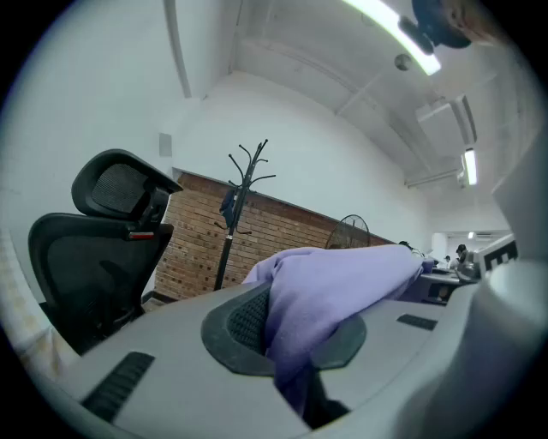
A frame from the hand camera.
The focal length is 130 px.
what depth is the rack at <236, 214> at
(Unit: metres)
0.88 m
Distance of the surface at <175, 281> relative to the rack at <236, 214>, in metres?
1.05 m
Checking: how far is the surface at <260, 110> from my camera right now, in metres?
1.27 m
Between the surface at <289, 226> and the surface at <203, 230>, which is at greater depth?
The surface at <289, 226>
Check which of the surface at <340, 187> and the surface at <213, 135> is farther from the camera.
The surface at <340, 187>
